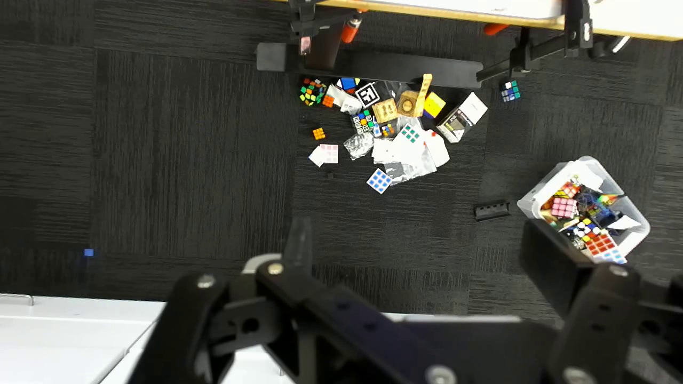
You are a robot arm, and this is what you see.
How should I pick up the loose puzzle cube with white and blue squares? Grip opposite sides gently, without twisting it
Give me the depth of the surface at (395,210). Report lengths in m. It's about 1.3 m away.
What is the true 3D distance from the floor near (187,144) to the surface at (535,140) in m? They're about 1.1 m apart.
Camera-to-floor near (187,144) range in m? Around 1.2 m.
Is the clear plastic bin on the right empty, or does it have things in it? It is full of colourful cubes and other small items.
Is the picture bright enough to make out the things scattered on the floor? Yes, it's well lit
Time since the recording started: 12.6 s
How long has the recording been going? The recording has been going for 12.6 seconds.
